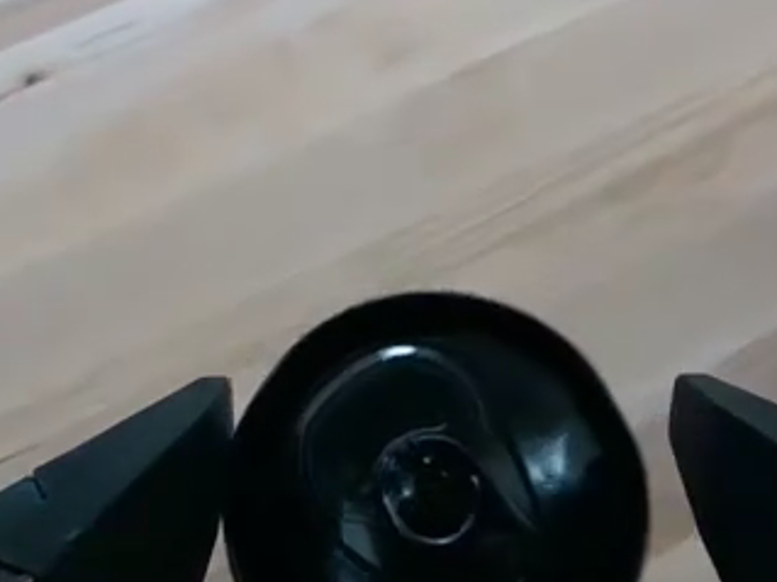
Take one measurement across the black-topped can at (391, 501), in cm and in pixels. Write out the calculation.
True size ≈ 4.9 cm
Opposite edges: (230, 501), (644, 501)
Size in pixels = 644 − 230 = 414 px
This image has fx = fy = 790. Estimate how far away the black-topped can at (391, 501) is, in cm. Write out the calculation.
Distance from the camera = focal length × true size ÷ size in pixels = 790 × 4.9 ÷ 414 = 9.4 cm
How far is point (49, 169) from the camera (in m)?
0.287
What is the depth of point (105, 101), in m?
0.295
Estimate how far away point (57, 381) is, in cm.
26.5
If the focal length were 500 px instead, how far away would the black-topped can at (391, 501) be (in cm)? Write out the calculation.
Distance from the camera = focal length × true size ÷ size in pixels = 500 × 4.9 ÷ 414 = 5.9 cm
